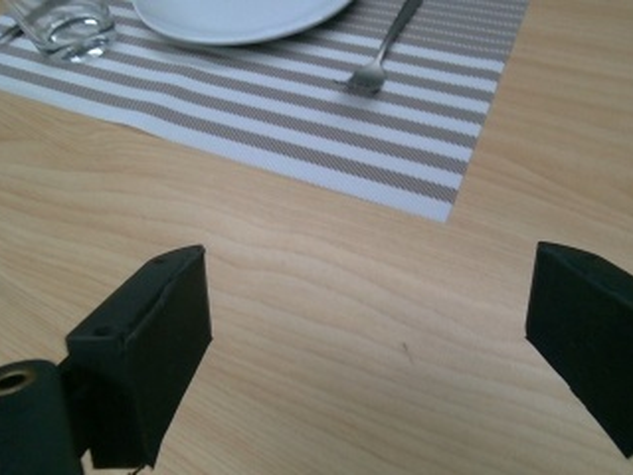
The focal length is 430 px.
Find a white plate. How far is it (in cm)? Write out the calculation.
Pixel: (196, 22)
Endpoints: (145, 22), (319, 22)
Size in the image = 319 − 145 = 174 px
Physical size ≈ 14.1 cm
Depth = focal length × physical size ÷ size in the image = 430 × 14.1 ÷ 174 = 34.8 cm
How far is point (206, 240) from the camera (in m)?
0.238
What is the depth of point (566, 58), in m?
0.304
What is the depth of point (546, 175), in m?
0.247
